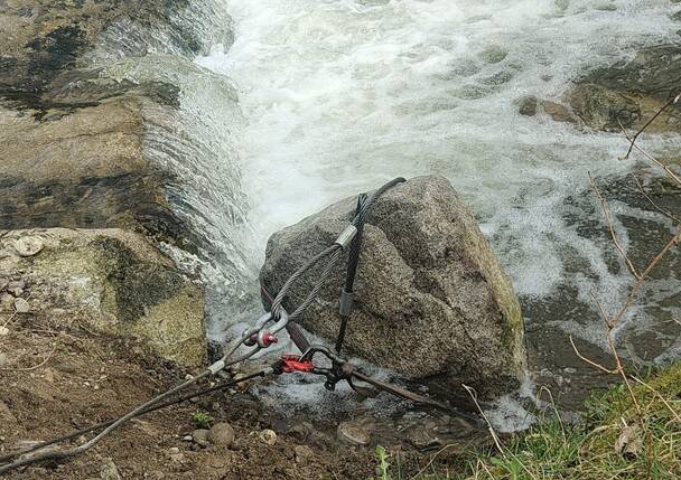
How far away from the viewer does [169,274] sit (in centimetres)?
470

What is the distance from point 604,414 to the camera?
3.42 meters

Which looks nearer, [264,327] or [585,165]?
[264,327]

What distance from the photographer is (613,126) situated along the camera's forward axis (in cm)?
718

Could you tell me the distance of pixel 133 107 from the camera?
668 cm

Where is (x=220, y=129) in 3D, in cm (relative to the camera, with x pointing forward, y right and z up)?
(760, -128, 118)

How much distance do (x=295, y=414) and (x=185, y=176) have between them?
8.52 ft

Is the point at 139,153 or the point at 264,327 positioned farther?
the point at 139,153

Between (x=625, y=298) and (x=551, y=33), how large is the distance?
16.9 ft

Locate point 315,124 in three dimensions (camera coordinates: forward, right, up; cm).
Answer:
(805, -28, 129)

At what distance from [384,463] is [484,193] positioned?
4.02m

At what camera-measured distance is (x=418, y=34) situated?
984 cm

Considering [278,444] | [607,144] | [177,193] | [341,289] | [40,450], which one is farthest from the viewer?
[607,144]

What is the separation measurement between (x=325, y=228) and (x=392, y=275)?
1.82 ft

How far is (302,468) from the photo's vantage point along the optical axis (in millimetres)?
3588

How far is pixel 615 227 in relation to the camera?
578 cm

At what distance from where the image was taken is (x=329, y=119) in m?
8.12

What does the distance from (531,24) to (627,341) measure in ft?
19.9

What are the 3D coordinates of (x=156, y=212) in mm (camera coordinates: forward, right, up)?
(5355, -1376, 209)

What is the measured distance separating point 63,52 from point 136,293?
509cm

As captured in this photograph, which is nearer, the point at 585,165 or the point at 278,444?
the point at 278,444

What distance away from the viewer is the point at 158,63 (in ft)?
26.1

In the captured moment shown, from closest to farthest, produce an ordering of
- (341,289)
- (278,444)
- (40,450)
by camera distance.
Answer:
1. (40,450)
2. (278,444)
3. (341,289)
